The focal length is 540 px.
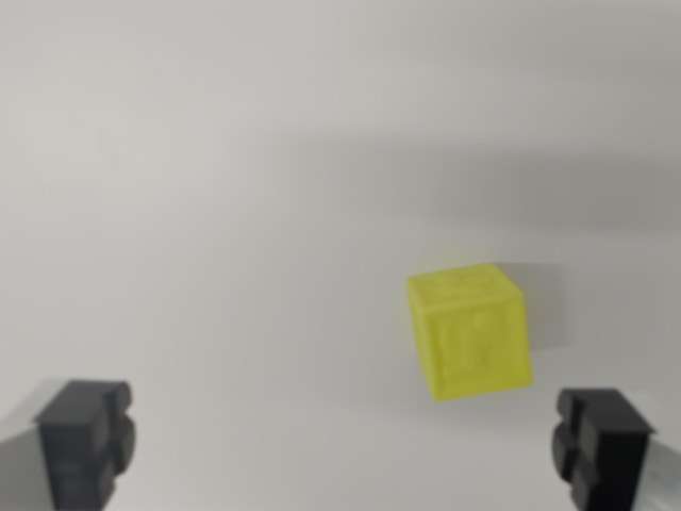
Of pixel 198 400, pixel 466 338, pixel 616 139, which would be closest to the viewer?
pixel 466 338

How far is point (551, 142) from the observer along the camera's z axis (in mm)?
308

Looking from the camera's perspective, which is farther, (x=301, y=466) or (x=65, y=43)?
(x=301, y=466)

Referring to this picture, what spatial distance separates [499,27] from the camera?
0.293m

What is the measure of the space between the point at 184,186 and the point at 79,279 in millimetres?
86

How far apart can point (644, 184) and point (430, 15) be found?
157 millimetres

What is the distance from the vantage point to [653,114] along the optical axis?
305 mm

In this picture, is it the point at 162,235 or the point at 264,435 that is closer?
the point at 162,235

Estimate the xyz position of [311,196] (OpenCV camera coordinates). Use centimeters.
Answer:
(-2.2, -3.5, 31.3)

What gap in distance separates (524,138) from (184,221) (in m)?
0.201

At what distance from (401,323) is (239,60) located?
0.587 ft

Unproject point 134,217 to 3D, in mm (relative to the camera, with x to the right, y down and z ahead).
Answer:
(-125, -23, 315)

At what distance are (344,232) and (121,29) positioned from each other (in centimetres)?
16.2

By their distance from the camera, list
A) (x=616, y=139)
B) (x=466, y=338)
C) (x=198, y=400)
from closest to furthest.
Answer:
1. (x=466, y=338)
2. (x=616, y=139)
3. (x=198, y=400)

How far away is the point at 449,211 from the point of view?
0.317 metres

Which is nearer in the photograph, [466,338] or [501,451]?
[466,338]

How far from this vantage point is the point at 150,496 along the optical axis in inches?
14.29

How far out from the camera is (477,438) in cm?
35.7

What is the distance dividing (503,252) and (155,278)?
0.209m

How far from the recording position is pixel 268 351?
1.108 ft

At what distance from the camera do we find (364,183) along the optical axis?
0.312m

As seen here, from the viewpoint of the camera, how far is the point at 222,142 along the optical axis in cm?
30.5

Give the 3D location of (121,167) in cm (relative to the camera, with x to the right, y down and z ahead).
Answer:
(-12.9, -5.1, 30.7)
